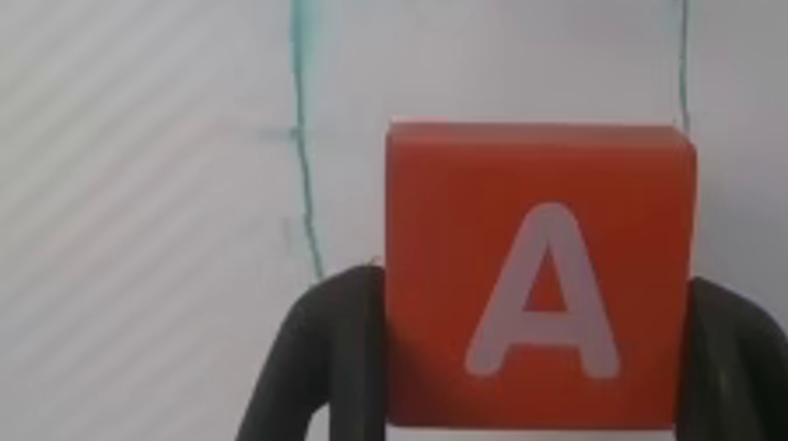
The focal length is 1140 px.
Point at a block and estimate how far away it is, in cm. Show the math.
Position in the image: (537, 211)
Edge pixels: (386, 276), (688, 276)
Apparent span = 688 - 386 = 302 px
Real span ~ 3.0 cm
Depth = focal length * real span / apparent span = 1140 * 3.0 / 302 = 11.3 cm
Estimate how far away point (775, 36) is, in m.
0.16
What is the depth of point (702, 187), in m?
0.17
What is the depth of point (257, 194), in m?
0.17
